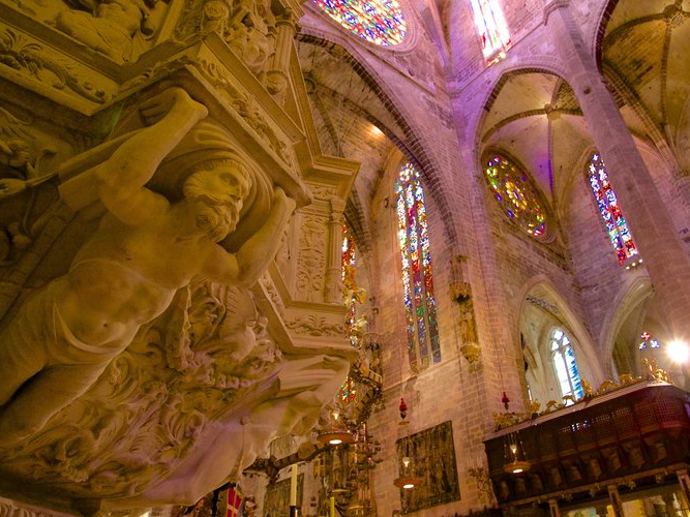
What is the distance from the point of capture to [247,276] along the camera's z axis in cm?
171

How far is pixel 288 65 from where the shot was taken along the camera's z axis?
2945mm

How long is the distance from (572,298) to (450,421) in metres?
7.43

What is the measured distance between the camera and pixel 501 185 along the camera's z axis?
17.0 m

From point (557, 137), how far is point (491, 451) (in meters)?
12.2

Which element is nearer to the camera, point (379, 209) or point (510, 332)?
point (510, 332)

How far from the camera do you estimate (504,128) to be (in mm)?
16886

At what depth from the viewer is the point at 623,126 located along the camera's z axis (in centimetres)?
1007

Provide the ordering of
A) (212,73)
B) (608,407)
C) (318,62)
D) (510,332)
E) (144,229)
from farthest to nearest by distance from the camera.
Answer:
(318,62) > (510,332) > (608,407) > (212,73) > (144,229)

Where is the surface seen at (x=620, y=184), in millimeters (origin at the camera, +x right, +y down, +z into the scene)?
(5515, -1482, 9342)

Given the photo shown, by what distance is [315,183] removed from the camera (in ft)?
11.6

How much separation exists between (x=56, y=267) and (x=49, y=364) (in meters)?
0.34

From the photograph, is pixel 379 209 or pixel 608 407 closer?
pixel 608 407

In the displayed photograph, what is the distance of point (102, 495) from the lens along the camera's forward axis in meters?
2.25

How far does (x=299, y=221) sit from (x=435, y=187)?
35.7 ft

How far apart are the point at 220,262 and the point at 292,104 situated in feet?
6.11

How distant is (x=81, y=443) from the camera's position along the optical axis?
194cm

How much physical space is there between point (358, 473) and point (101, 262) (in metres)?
11.3

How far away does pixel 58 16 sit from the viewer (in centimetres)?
213

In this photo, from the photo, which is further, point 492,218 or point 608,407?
point 492,218

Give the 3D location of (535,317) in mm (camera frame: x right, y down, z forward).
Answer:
(6855, 2130, 17074)

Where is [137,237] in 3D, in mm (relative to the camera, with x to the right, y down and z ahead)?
(-620, -64, 1588)

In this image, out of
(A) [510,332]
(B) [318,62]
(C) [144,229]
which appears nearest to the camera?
(C) [144,229]
